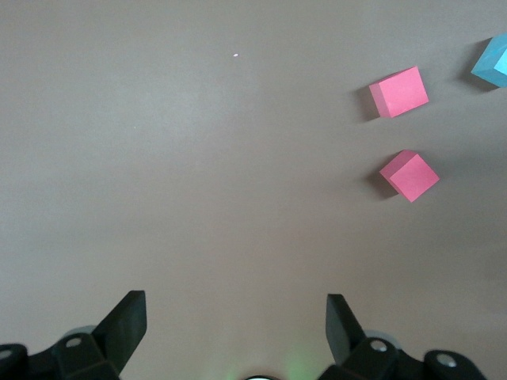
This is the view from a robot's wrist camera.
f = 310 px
What advance is still needed to bring the fingertips level with the pink-red block at pixel [409, 174]?
A: 35.3 centimetres B: 76.2 centimetres C: 164.7 centimetres D: 16.3 centimetres
Answer:
A
What's the left-right and up-down distance between where the gripper is pointing and the pink-red block at pixel [409, 174]?
A: 26.5 centimetres right, 6.3 centimetres up B: 26.5 centimetres left, 6.3 centimetres down C: 26.5 centimetres right, 6.3 centimetres down D: 26.5 centimetres left, 6.3 centimetres up
Answer:
A
